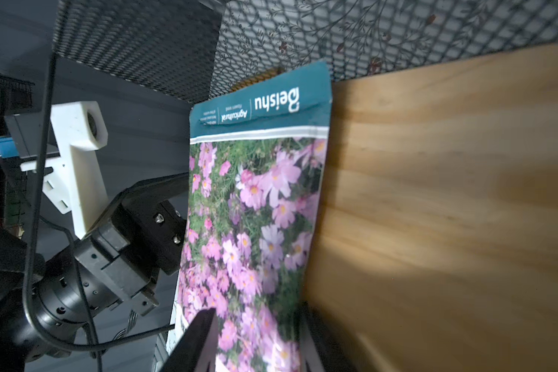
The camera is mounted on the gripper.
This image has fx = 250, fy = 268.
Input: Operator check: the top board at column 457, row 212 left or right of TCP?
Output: right
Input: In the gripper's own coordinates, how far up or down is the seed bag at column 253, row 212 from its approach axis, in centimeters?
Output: 3.0 up
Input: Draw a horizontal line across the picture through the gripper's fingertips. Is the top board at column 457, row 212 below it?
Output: no
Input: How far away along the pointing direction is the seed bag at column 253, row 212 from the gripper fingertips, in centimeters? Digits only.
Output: 2.4
